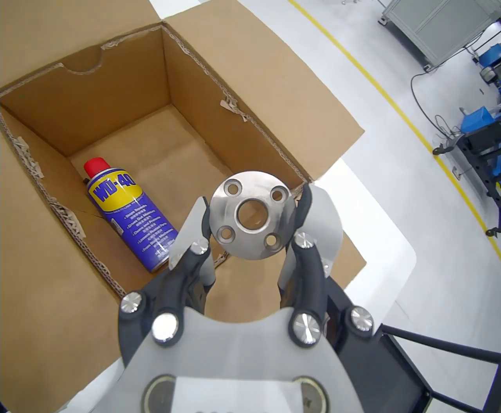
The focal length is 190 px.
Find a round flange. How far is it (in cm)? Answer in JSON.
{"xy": [245, 241], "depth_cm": 11.7}
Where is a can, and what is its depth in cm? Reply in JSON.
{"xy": [119, 198], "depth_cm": 25.9}
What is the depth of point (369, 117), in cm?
157.5
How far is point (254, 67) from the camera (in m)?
0.247
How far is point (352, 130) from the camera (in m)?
0.255
